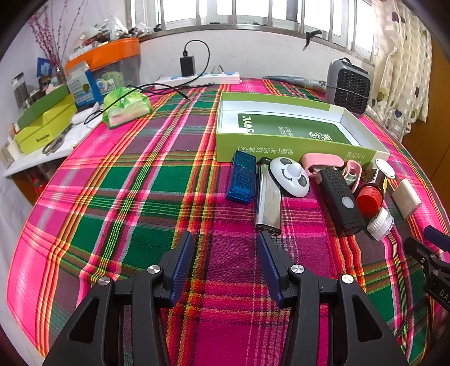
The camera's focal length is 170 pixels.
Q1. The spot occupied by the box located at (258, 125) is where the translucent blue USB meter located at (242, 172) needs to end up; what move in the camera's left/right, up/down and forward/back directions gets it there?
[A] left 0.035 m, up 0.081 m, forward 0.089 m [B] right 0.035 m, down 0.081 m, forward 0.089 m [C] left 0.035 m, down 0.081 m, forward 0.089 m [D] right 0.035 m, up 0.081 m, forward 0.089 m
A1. D

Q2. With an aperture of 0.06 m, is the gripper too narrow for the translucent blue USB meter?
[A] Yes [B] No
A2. B

